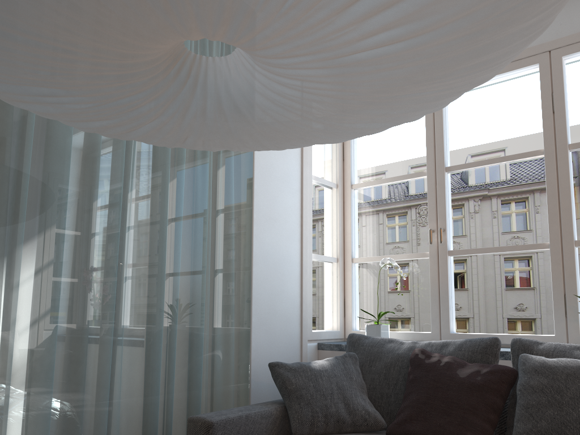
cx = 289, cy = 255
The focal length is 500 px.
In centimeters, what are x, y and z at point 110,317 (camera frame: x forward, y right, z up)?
(210, -75, -26)

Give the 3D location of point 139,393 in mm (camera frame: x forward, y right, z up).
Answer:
(2180, -655, -604)

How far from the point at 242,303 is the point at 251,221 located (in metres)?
0.47

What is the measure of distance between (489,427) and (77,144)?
202 centimetres

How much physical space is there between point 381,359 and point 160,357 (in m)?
1.10

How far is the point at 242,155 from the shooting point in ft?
9.21

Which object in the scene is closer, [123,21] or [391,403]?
[123,21]

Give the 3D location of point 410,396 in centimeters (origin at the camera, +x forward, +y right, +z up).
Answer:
(227, 55, -64)

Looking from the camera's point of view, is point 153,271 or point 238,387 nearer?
point 153,271

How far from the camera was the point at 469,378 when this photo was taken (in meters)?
2.16

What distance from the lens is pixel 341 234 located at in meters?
3.54

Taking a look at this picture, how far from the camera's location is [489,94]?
89.1 ft

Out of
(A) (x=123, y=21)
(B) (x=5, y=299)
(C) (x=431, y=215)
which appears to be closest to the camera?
(A) (x=123, y=21)

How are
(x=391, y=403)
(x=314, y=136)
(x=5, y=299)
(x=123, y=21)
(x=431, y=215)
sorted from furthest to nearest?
(x=431, y=215) > (x=391, y=403) > (x=5, y=299) > (x=314, y=136) > (x=123, y=21)

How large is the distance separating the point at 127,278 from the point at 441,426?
1.47 m

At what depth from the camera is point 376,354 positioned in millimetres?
2595

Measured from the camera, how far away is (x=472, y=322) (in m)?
58.0

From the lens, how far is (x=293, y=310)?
10.1ft

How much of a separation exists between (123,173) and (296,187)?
4.10 feet

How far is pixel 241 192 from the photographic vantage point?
2774 millimetres

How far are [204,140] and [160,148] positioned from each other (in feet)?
3.49

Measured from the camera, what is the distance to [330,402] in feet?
7.61

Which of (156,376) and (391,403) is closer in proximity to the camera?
(156,376)
